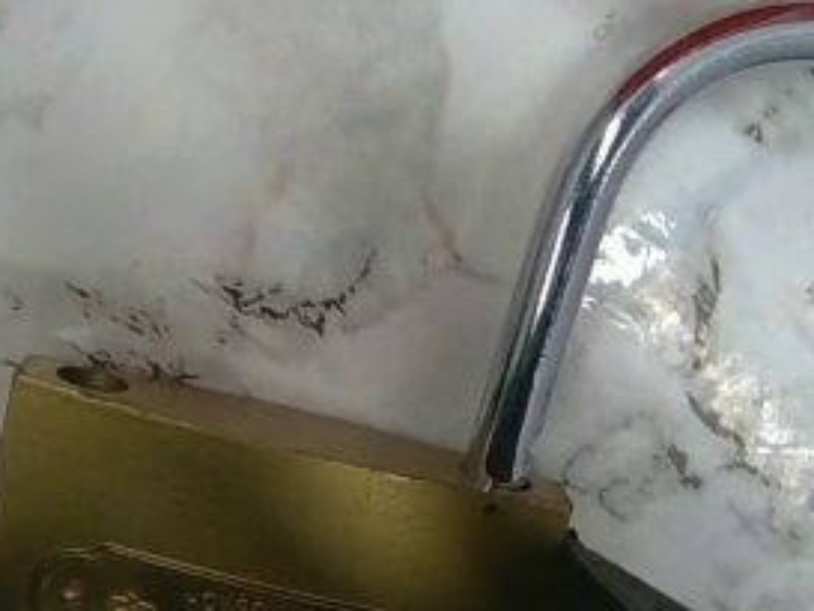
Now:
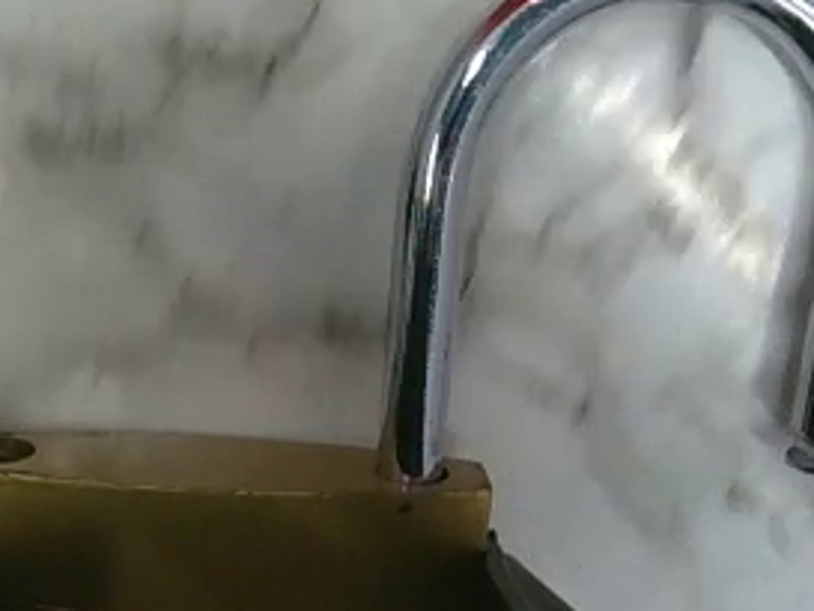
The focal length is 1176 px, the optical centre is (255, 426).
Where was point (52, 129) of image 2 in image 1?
[122, 357]
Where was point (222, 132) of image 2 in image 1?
[279, 367]
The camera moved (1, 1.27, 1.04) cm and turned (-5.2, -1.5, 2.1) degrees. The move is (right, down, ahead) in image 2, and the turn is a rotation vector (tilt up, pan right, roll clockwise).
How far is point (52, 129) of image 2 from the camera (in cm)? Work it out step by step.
Match in image 1: (122, 357)
Lens distortion: small
With the camera's turn undone = (122, 357) rotated by (5.2, 1.5, -2.1) degrees = (148, 254)
Shift in y = 254 - 129 = 125 px
Pixels from centre = 254 - 426 = -172 px
Depth = (focal length * move down - pixels from centre * move ahead) / shift = (1176 * 1.27 - (-172) * 1.04) / 125 = (1493.52 - (-178.88)) / 125 = 1672.4 / 125 = 13.4 cm
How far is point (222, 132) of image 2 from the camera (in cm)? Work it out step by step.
Match in image 1: (279, 367)
Lens distortion: small
With the camera's turn undone = (279, 367) rotated by (5.2, 1.5, -2.1) degrees = (306, 258)
Shift in y = 258 - 132 = 126 px
Pixels from centre = 258 - 426 = -168 px
Depth = (focal length * move down - pixels from centre * move ahead) / shift = (1176 * 1.27 - (-168) * 1.04) / 126 = (1493.52 - (-174.72)) / 126 = 1668.24 / 126 = 13.2 cm
